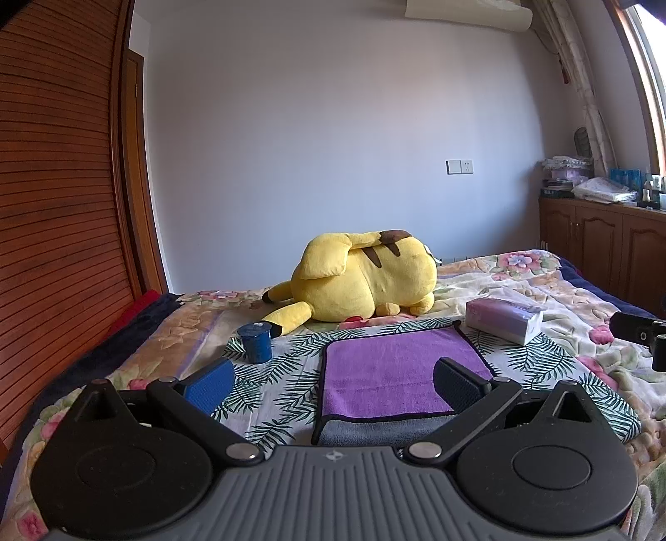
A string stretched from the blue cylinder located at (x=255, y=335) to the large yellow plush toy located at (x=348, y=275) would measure 30.5 centimetres.
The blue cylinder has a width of 5.5 centimetres.
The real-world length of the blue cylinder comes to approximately 8.3 centimetres.
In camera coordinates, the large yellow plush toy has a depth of 78.9 centimetres.
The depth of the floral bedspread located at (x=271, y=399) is 48.3 centimetres.
